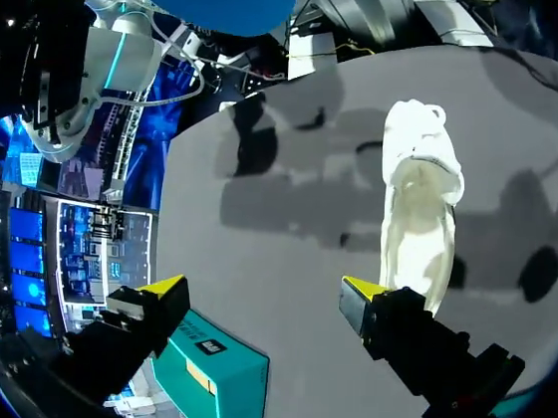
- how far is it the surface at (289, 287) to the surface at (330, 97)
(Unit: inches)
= 14
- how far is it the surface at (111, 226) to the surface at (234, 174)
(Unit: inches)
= 251
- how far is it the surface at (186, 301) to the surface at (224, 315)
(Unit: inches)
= 17
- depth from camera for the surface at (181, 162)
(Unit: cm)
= 69
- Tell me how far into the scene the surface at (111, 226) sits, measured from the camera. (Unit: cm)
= 469
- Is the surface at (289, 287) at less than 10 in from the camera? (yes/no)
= No.
